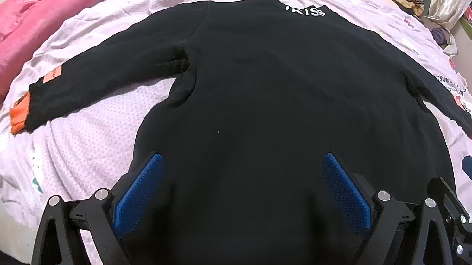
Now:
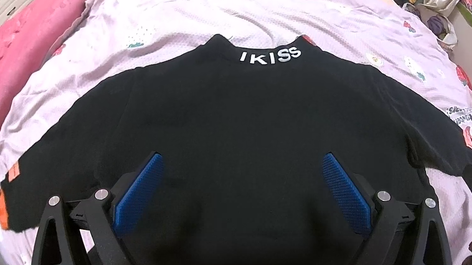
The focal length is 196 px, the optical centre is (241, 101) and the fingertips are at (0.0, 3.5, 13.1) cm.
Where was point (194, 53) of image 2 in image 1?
[254, 0]
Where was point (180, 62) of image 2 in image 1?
[243, 3]
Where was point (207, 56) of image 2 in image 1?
[263, 2]
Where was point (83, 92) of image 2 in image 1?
[156, 12]
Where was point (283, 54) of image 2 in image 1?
[314, 11]
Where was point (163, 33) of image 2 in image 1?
out of view
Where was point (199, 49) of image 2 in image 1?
out of view
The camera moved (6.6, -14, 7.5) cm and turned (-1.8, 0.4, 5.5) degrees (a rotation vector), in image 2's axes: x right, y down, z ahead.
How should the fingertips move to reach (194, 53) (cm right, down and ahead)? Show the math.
Match in image 1: (254, 0)
Lens distortion: too large to triangulate
Depth ≈ 25.7 cm
Right of the camera ≈ -6.4 cm
Down from the camera ≈ -6.5 cm
Offset = (right, down, depth) - fingertips = (-6.4, -6.5, 25.7) - (0.0, 3.5, 13.1) = (-6.4, -10.0, 12.6) cm
Would the fingertips close on that exact spot? no
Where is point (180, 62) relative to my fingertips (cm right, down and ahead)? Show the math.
Match in image 1: (243, 3)
Lens distortion: too large to triangulate
Depth ≈ 25.1 cm
Right of the camera ≈ -8.3 cm
Down from the camera ≈ -5.3 cm
Offset = (right, down, depth) - fingertips = (-8.3, -5.3, 25.1) - (0.0, 3.5, 13.1) = (-8.3, -8.8, 12.0) cm
Would the fingertips close on that exact spot? no
